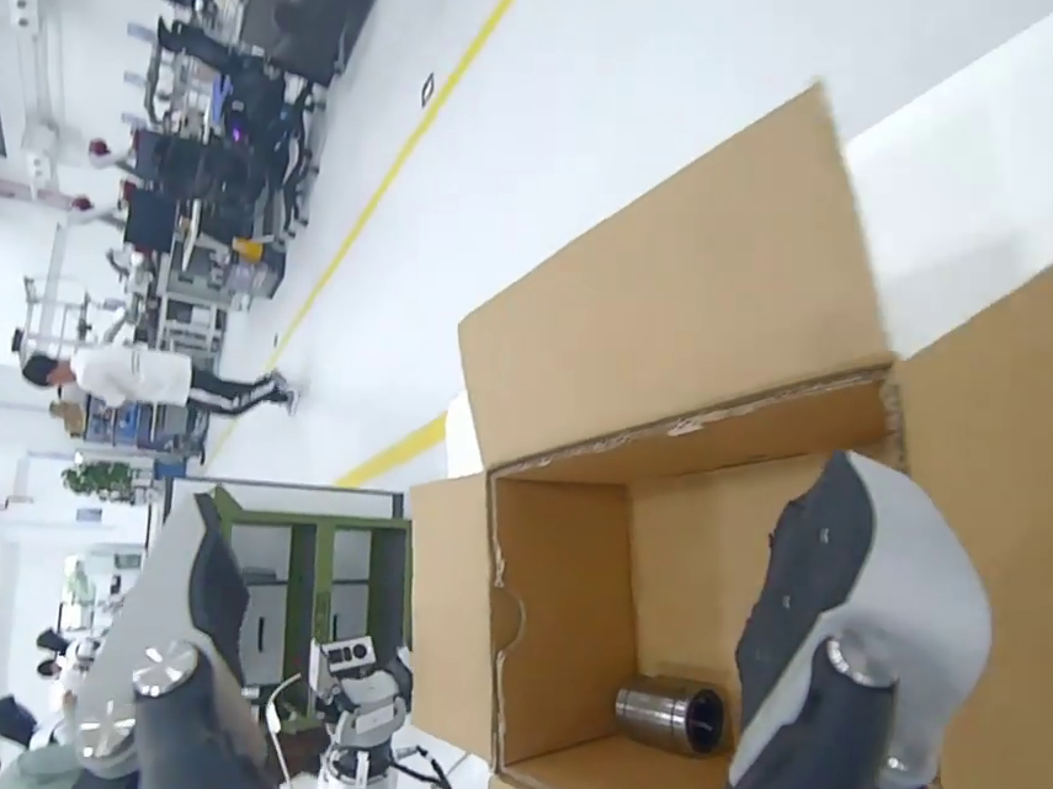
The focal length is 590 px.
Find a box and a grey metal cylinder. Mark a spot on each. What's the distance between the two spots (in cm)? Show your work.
Box: pixel (670, 378), depth ≈ 31.7 cm
Grey metal cylinder: pixel (676, 716), depth ≈ 43.3 cm
Difference in the image plane ≈ 23.8 cm
Depth difference = 43.3 - 31.7 = 11.6 cm
Straight-line distance = √(difference in the image plane² + depth difference²) = √(23.8² + 11.6²) = 26.5 cm
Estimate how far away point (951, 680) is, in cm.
7.2
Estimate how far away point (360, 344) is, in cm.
300.6
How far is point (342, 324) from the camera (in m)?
3.260
